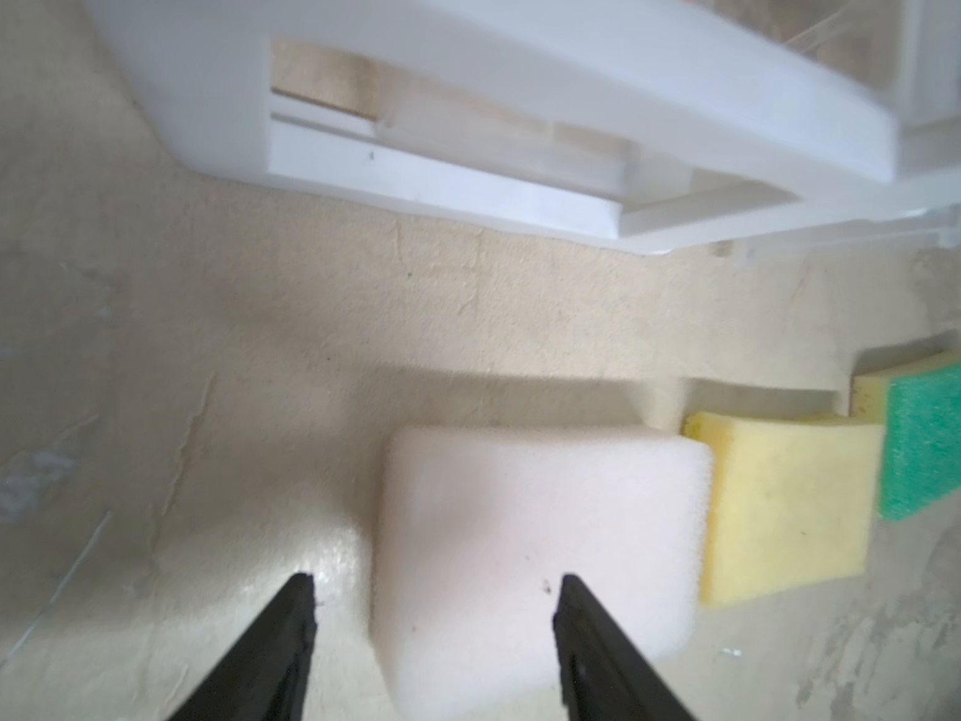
**How far in front of the end effector tip, along its axis, is the pale pink sponge at <535, 553>? I need it in millimetres. Digits only.**
17

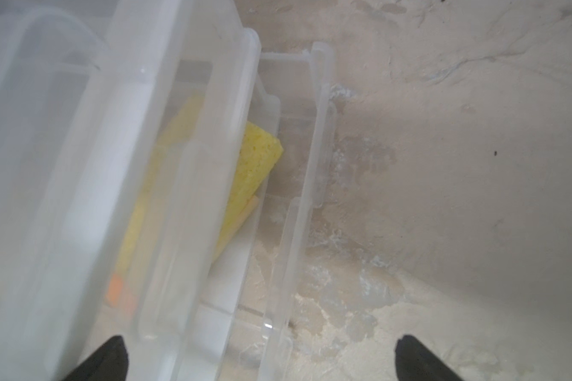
**How far in front of the end effector tip, along its axis, is the part-open drawer at <299, 223>? I need it in millimetres. Digits only.**
115

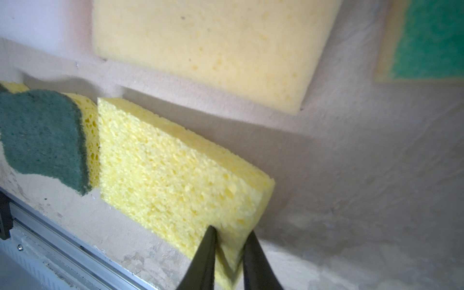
**How far in front of the end effector tip, along its axis, is the yellow sponge at <176, 170>? I need it in millimetres. Digits only.**
10

